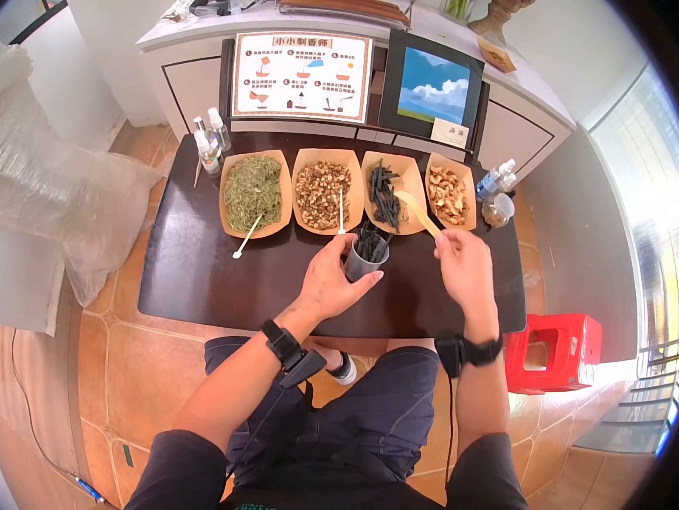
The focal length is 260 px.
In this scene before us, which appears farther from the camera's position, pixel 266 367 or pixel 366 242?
pixel 366 242

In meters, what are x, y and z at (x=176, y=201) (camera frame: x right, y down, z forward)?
(-0.308, -0.106, 0.422)

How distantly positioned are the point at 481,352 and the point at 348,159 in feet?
1.29

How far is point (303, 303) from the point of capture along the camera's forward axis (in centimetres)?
35.6

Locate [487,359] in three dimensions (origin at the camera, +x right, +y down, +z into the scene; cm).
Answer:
(19.5, 13.0, 27.8)

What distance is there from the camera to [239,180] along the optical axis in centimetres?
40.6

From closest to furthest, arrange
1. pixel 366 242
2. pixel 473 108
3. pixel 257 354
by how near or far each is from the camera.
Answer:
pixel 257 354
pixel 366 242
pixel 473 108

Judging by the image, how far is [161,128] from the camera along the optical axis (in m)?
1.08

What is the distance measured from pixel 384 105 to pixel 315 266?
396 millimetres

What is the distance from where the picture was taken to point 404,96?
48.3cm

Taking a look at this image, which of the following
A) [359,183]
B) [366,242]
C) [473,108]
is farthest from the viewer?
[473,108]

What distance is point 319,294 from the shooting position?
35.1 centimetres

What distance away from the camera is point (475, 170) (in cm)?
57.6

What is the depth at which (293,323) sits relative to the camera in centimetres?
33.8

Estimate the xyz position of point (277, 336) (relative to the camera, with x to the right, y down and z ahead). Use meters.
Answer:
(-0.081, 0.108, 0.326)

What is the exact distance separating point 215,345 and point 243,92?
0.53 meters

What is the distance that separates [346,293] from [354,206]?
163 millimetres

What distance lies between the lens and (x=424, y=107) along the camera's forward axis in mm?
497

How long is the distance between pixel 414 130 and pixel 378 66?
0.17 m

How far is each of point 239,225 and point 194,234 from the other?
92 millimetres

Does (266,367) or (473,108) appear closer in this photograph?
(266,367)

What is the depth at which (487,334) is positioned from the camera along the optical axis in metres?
0.28

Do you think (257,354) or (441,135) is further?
(441,135)
